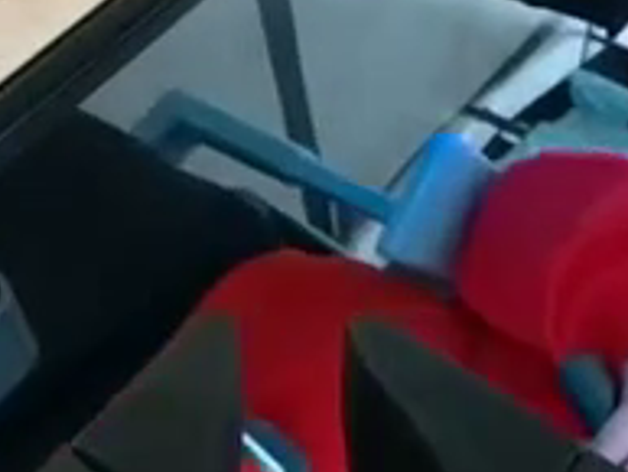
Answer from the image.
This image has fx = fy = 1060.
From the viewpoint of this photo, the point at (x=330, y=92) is 185.3 cm away.
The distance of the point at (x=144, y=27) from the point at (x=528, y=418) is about 23.5 cm.
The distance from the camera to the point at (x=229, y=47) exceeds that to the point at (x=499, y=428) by 149.3 cm.
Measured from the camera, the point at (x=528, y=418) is 8.0 cm away.
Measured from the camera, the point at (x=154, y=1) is 29.5 cm away.
